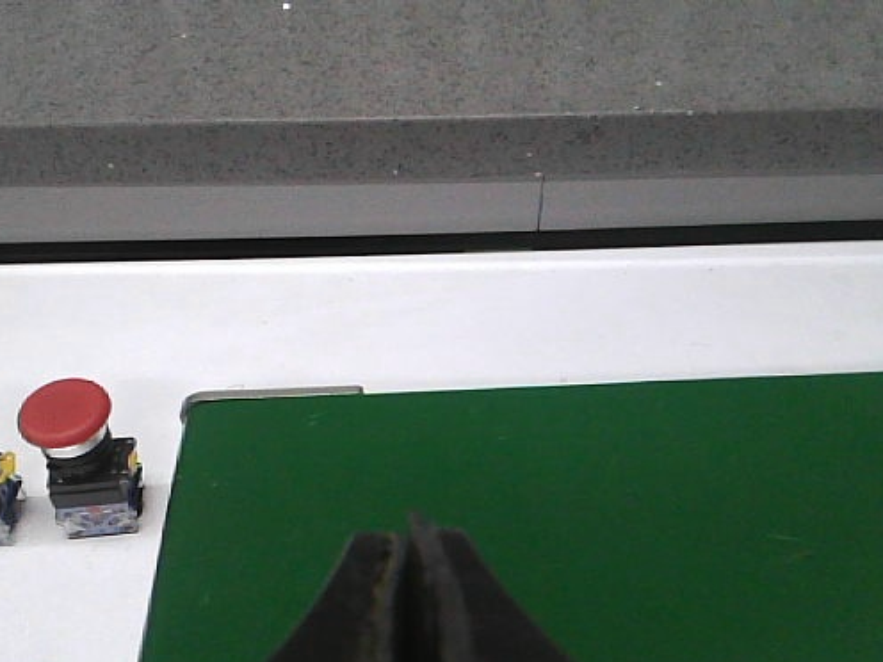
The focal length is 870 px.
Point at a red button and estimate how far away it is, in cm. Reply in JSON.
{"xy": [64, 413], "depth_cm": 37.4}
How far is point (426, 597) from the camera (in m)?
0.102
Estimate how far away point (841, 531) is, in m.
0.328
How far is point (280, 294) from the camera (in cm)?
53.7
